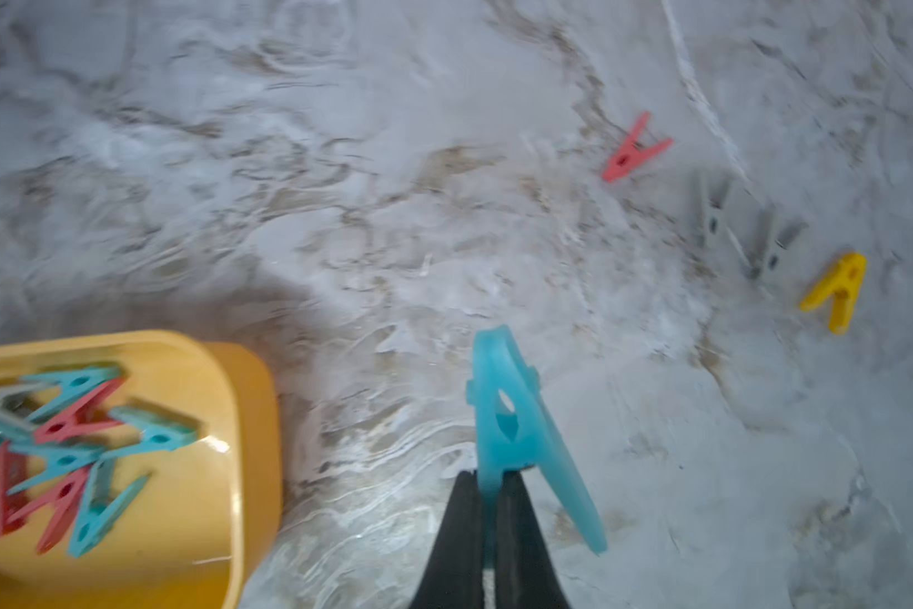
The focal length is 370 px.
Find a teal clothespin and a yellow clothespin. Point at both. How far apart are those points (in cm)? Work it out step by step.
Teal clothespin: pixel (96, 516), depth ≈ 24.0 cm
Yellow clothespin: pixel (840, 285), depth ≈ 26.8 cm
Offset across the image ≈ 52.3 cm
Depth offset = 26.8 - 24.0 = 2.8 cm
Total distance = √(offset across the image² + depth offset²) = √(52.3² + 2.8²) = 52.4 cm
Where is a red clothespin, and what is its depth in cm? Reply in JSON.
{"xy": [629, 157], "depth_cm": 27.2}
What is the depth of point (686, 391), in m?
0.269
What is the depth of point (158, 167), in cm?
27.6
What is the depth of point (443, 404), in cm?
26.4
